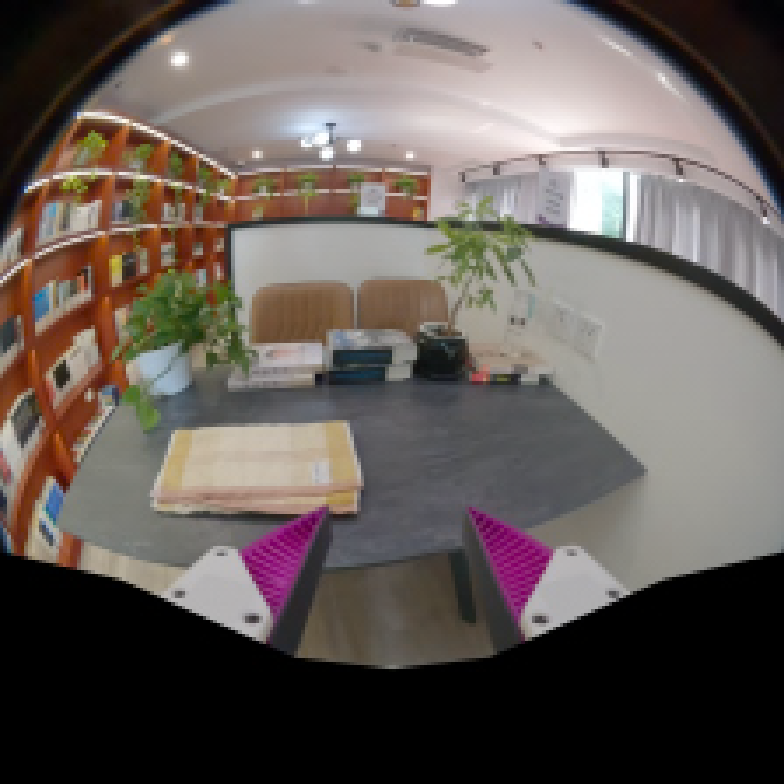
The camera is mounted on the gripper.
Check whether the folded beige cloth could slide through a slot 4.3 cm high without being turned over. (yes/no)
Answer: yes
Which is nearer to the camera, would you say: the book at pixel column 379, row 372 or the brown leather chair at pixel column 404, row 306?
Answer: the book
